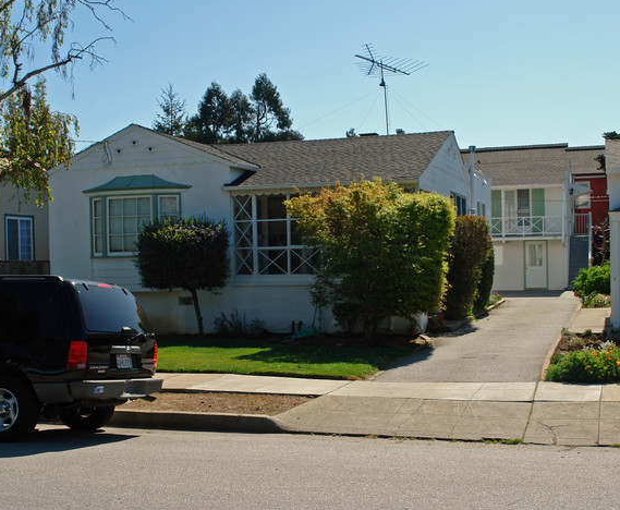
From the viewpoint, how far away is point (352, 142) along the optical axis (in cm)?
2226

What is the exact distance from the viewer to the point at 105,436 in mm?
9356

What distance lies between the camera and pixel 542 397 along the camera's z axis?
34.7 feet

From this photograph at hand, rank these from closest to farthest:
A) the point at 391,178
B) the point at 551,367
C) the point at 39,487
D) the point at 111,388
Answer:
the point at 39,487
the point at 111,388
the point at 551,367
the point at 391,178

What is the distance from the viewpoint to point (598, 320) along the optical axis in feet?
59.5

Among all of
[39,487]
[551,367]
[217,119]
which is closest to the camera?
[39,487]

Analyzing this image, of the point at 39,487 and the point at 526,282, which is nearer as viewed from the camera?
the point at 39,487

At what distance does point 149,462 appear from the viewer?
762 centimetres

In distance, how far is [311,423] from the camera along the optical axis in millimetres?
9756

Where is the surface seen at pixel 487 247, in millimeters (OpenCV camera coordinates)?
(4663, -186, 20439)

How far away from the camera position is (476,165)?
32486mm

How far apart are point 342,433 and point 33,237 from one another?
17972 millimetres

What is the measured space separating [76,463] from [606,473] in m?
4.97

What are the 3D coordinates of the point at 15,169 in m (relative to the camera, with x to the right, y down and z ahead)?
(-5.47, -1.59, 14.32)

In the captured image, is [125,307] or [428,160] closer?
[125,307]

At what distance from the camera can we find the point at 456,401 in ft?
34.8

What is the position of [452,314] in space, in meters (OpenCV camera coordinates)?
(3.56, 1.48, 19.39)

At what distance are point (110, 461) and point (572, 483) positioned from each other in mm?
4350

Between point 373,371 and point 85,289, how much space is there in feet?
19.3

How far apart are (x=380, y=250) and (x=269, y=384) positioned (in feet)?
14.6

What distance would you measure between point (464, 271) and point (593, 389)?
8.53m

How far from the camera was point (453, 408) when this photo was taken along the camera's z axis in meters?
10.2

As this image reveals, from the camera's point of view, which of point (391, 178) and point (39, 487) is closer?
point (39, 487)
